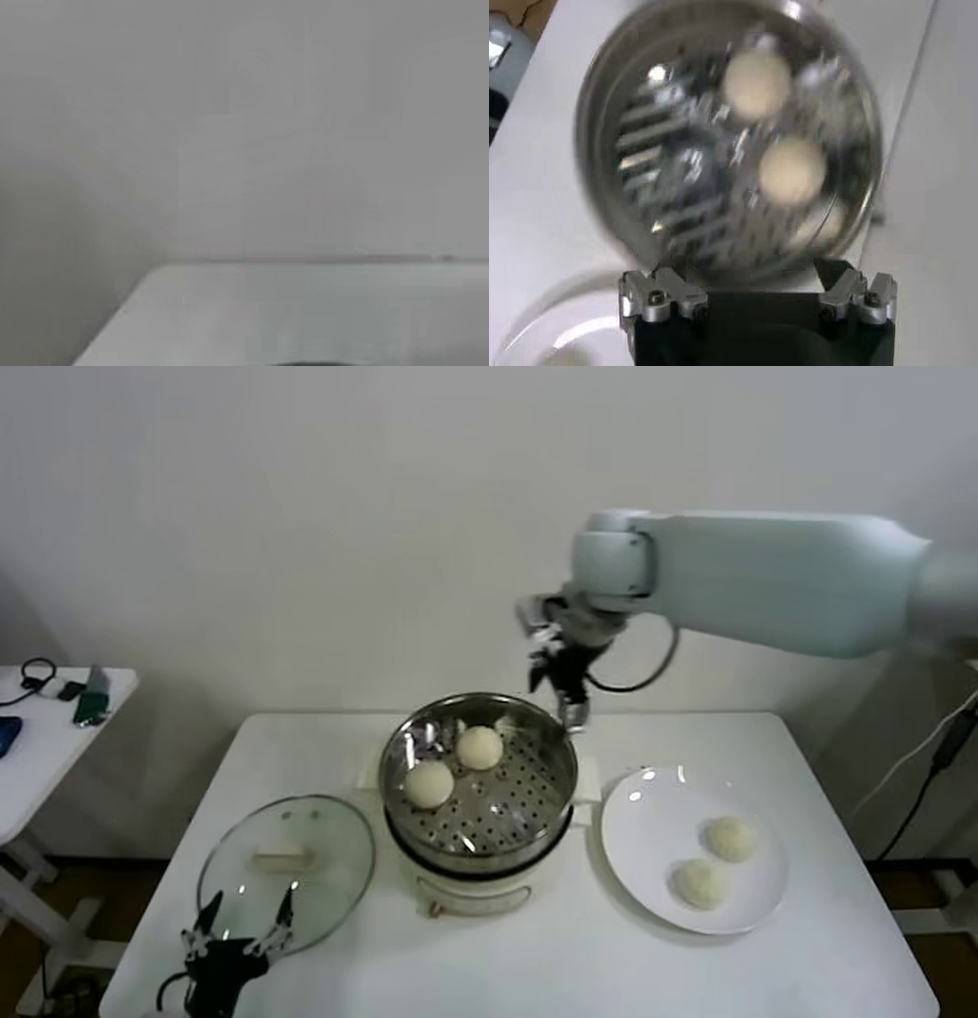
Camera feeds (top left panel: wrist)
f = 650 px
What is the distance between the camera and pixel (x=30, y=0)? Answer in mm. No need to be exact. Answer in a sentence. Answer: Measured from the camera, pixel (x=30, y=0) is 687 millimeters away.
Which is more close to camera, pixel (x=165, y=325) or pixel (x=64, y=95)? Answer in a sentence. Answer: Between pixel (x=165, y=325) and pixel (x=64, y=95), the one that comes first in depth is pixel (x=165, y=325).
how far pixel (x=276, y=54) from pixel (x=165, y=325)
Answer in mm. No need to be exact. Answer in a sentence. Answer: The real-world distance between pixel (x=276, y=54) and pixel (x=165, y=325) is approximately 282 millimeters.
What's the 3D distance pixel (x=38, y=90) to pixel (x=64, y=95)? Answer in mm. No need to be exact. Answer in a sentence. Answer: As the crow flies, pixel (x=38, y=90) to pixel (x=64, y=95) is 28 millimeters.
